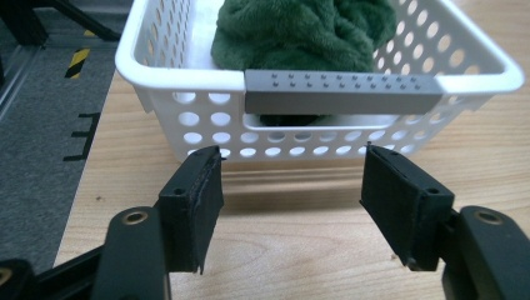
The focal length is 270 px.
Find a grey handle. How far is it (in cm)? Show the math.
Position in the image: (284, 91)
Endpoints: (246, 92), (443, 92)
Size in the image = 443 - 246 = 197 px
Actual size ≈ 8.1 cm
Distance from the camera = focal length * actual size / size in the image = 270 * 8.1 / 197 = 11.1 cm
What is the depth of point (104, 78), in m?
1.05
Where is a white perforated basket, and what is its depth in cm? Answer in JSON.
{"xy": [440, 48], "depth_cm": 16.0}
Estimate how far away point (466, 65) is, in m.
0.14
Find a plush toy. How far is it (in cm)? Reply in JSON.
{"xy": [276, 34], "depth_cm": 16.6}
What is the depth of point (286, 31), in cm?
16.2
